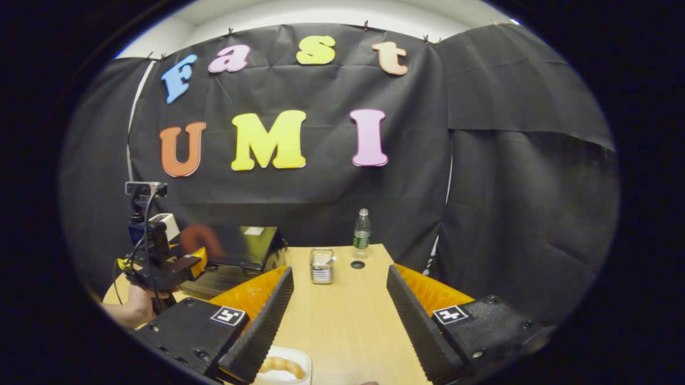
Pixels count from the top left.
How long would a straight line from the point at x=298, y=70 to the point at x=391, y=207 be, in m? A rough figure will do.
Looks like 0.94 meters.
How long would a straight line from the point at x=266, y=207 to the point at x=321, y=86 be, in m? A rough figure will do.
Looks like 0.73 meters.
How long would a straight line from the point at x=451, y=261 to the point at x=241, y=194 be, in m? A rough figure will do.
Looks like 1.20 meters.
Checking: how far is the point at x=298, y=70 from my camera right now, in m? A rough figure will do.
Close to 0.74 meters.
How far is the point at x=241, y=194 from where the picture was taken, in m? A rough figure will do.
That's 0.81 meters.
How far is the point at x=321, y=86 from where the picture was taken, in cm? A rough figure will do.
I'd say 79 centimeters.
